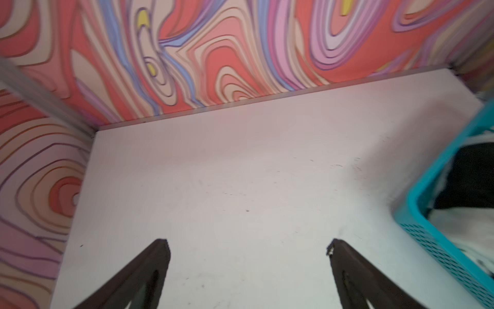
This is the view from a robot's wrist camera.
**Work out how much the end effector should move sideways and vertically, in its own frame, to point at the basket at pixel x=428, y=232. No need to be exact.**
right 28 centimeters, down 14 centimeters

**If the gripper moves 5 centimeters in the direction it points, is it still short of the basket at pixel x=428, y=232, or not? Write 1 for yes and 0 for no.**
1

